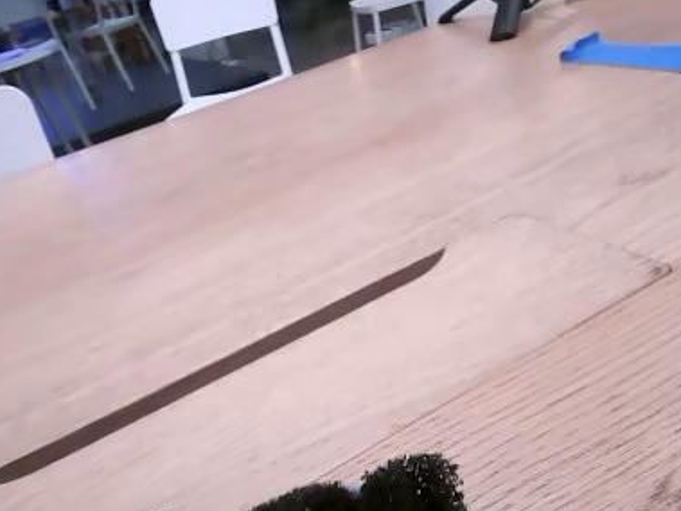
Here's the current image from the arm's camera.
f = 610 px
### Looking at this photo, what's the depth of pixel (x=459, y=412)? Roughly is fine.
17 centimeters.

### Give me the depth of pixel (x=636, y=286). Roughly is fine.
21 centimeters.

### Compute the norm of the vector from pixel (x=459, y=412) to pixel (x=311, y=333). Roughly is fine.
7 centimeters.

### I'd like to know which is nearer the camera: pixel (x=207, y=315) or pixel (x=495, y=452).
Pixel (x=495, y=452).

### How much extra distance from the camera does pixel (x=8, y=380) have compared with pixel (x=608, y=321)? Roughly is fine.
6 centimeters.

### Report the depth value at pixel (x=311, y=333). Roughly is fine.
23 centimeters.

### Straight-line distance, pixel (x=608, y=321) to pixel (x=636, y=286)? Roughly is fine.
2 centimeters.

